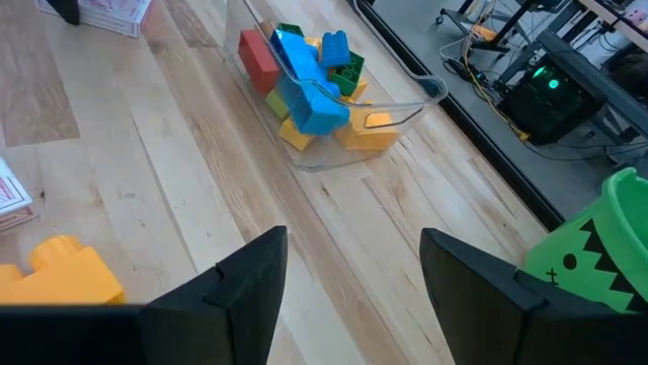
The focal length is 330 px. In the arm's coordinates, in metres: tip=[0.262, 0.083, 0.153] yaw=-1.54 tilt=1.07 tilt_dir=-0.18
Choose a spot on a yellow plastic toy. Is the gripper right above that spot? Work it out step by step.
Yellow plastic toy: pixel (73, 279)
Where the gripper would land: (252, 348)
Error right in the picture: about -0.116 m
Error up in the picture: about 0.022 m
Picture right, in the arm's axes = (cos(yaw), sin(yaw)) = (cos(-1.54), sin(-1.54)) = (0.031, -1.000)
Picture up, in the arm's axes = (-sin(yaw), cos(yaw)) = (1.000, 0.031)
Move = error right * picture right + error up * picture up = -0.116 * (0.031, -1.000) + 0.022 * (1.000, 0.031) = (0.018, 0.117) m
New position = tip + move = (0.262, 0.083) + (0.018, 0.117) = (0.280, 0.200) m
Length of the move = sqrt(0.018^2 + 0.117^2) = 0.118 m
Lined up (within 0.02 m)? 0.118 >= 0.02, so no
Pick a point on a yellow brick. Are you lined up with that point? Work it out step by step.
Yellow brick: pixel (300, 140)
Where the gripper would land: (252, 348)
Error right in the picture: about 0.020 m
Error up in the picture: about 0.203 m
Picture right, in the arm's axes = (cos(yaw), sin(yaw)) = (cos(-1.54), sin(-1.54)) = (0.031, -1.000)
Picture up, in the arm's axes = (-sin(yaw), cos(yaw)) = (1.000, 0.031)
Move = error right * picture right + error up * picture up = 0.020 * (0.031, -1.000) + 0.203 * (1.000, 0.031) = (0.204, -0.014) m
New position = tip + move = (0.262, 0.083) + (0.204, -0.014) = (0.466, 0.069) m
Length of the move = sqrt(0.204^2 + (-0.014)^2) = 0.204 m
Lined up (within 0.02 m)? 0.204 >= 0.02, so no
